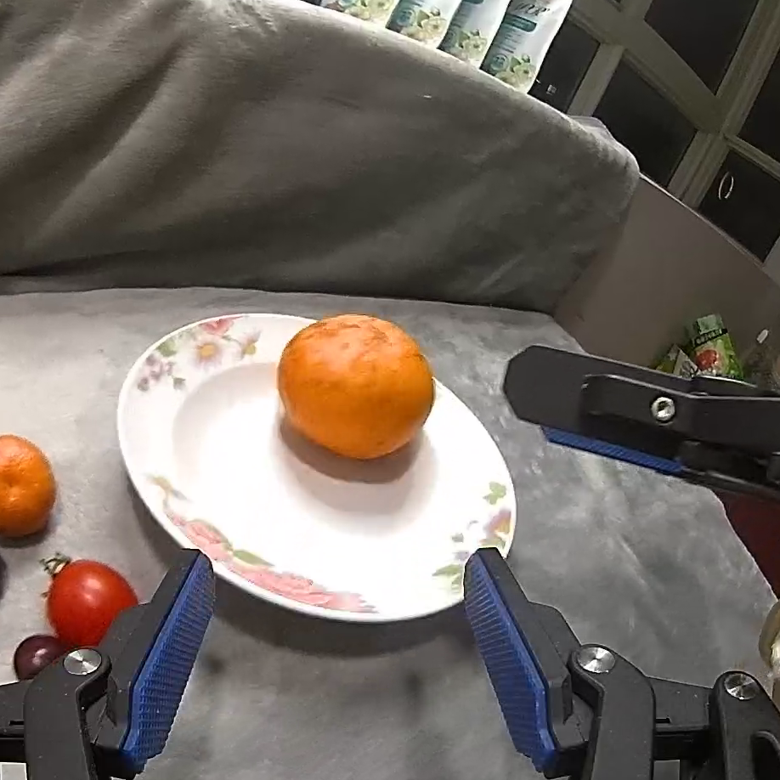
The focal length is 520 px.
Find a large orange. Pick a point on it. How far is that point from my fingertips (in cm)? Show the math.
Where the fingertips would meet: at (338, 560), depth ≈ 13.1 cm
Large orange: at (357, 386), depth ≈ 21.2 cm
Forward = object depth - fingertip depth = 21.2 - 13.1 = 8.1 cm
Right of the fingertips ≈ 0.7 cm
Down from the fingertips ≈ -5.0 cm
Straight-line distance = √(forward² + right² + down²) = √(8.1² + 0.7² + (-5.0)²) = 9.5 cm
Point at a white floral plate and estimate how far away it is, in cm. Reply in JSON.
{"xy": [324, 535], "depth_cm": 21.9}
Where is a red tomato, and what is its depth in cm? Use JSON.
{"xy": [87, 593], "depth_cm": 14.4}
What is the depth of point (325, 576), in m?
0.198
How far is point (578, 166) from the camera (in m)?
0.375
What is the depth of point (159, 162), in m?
0.249
